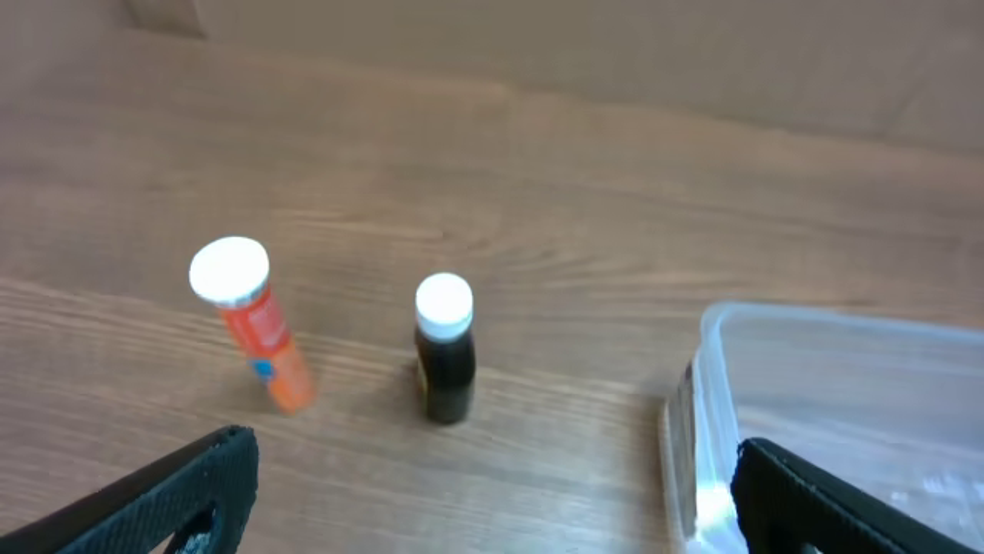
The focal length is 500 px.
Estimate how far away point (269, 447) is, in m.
0.310
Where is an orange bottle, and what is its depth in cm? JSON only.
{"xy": [231, 263], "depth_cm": 23.2}
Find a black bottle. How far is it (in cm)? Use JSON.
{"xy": [446, 347], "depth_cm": 26.4}
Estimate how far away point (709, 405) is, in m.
0.261
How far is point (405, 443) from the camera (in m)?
0.319
